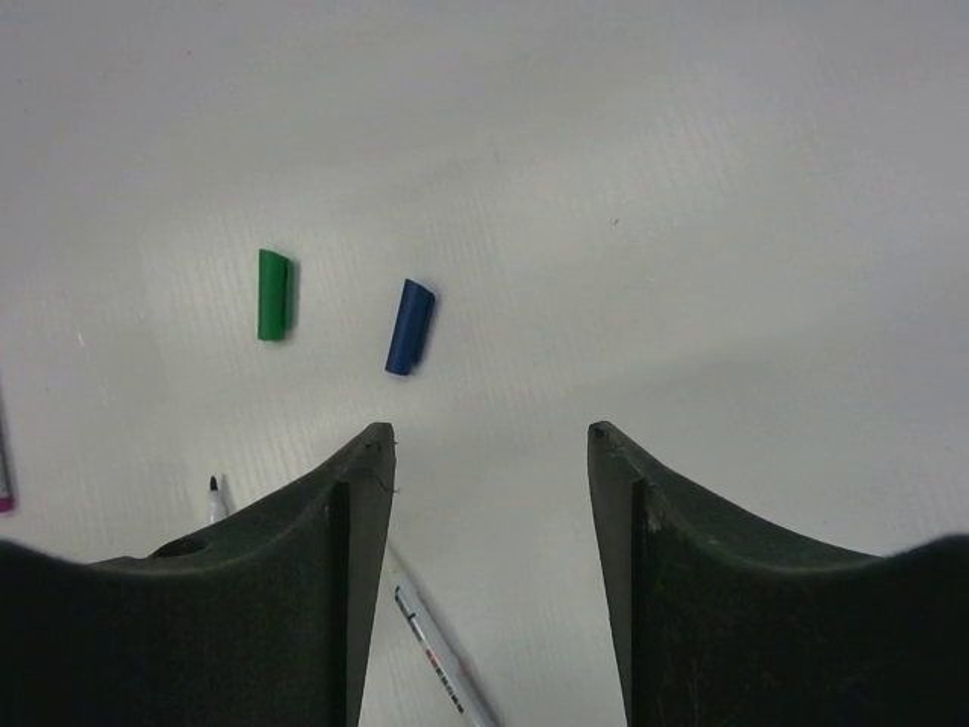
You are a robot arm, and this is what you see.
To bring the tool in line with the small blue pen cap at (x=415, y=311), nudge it left.
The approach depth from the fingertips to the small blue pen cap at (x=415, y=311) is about 4.0 inches.
